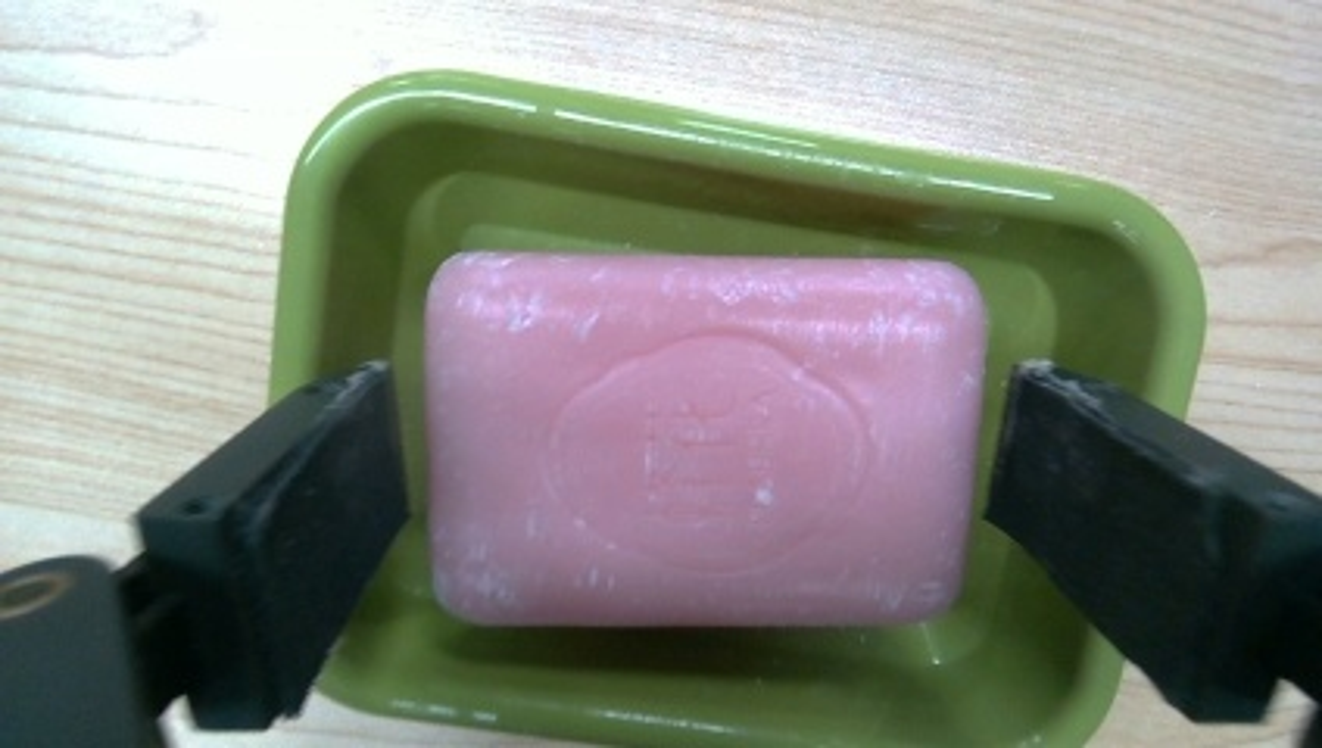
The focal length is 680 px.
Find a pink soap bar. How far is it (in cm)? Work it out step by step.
Location: (703, 437)
Edge pixels: (428, 439), (977, 439)
Size in pixels = 977 - 428 = 549 px
Actual size ≈ 6.0 cm
Distance from the camera = focal length * actual size / size in pixels = 680 * 6.0 / 549 = 7.4 cm
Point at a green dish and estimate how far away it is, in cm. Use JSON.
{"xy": [749, 141], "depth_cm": 8.7}
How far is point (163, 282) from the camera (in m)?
0.123
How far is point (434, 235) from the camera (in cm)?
11.3
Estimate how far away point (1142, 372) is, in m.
0.098
